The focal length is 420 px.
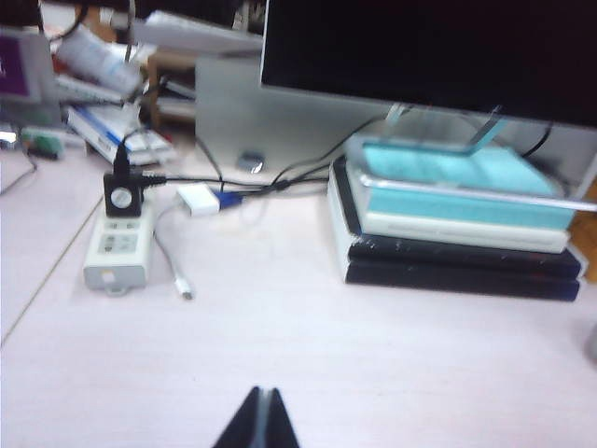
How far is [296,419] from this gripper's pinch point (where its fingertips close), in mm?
273

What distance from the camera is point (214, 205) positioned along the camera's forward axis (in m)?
0.57

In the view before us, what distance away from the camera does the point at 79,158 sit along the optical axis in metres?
0.65

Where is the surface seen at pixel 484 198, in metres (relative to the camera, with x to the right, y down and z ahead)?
(0.210, -0.032, 0.501)

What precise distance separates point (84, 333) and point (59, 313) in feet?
0.13

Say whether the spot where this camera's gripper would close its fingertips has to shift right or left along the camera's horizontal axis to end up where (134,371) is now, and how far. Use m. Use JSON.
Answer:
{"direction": "left", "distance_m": 0.134}

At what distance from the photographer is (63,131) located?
657mm

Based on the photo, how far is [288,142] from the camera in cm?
69.3

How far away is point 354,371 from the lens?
0.39 metres

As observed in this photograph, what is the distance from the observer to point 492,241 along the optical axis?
511 millimetres

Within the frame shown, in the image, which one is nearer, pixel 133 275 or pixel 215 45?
pixel 133 275

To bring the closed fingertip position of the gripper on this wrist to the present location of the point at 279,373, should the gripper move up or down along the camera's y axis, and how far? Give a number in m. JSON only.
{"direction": "down", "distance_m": 0.094}

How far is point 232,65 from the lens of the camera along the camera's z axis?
0.63 m

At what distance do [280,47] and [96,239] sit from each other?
10.94 inches

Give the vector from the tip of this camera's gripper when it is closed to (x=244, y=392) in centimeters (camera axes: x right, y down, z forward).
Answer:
(-4.2, 10.2, 26.0)

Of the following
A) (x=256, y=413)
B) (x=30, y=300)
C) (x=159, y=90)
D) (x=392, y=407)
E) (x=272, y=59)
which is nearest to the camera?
(x=256, y=413)

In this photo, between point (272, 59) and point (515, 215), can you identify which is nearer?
point (272, 59)

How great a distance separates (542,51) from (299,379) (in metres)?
0.43

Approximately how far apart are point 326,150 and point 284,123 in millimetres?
82

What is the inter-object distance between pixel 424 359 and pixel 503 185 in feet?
0.86

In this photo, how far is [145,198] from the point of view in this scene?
20.34 inches

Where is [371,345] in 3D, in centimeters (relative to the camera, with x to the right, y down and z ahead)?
(6.4, 11.9, 41.9)

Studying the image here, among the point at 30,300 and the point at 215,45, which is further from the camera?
the point at 215,45

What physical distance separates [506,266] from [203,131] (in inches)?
18.87

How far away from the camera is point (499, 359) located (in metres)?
0.43

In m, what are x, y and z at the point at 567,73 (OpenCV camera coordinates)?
(0.296, -0.172, 0.482)

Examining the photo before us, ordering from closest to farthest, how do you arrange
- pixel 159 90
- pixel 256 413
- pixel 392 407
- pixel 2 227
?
pixel 256 413
pixel 392 407
pixel 2 227
pixel 159 90
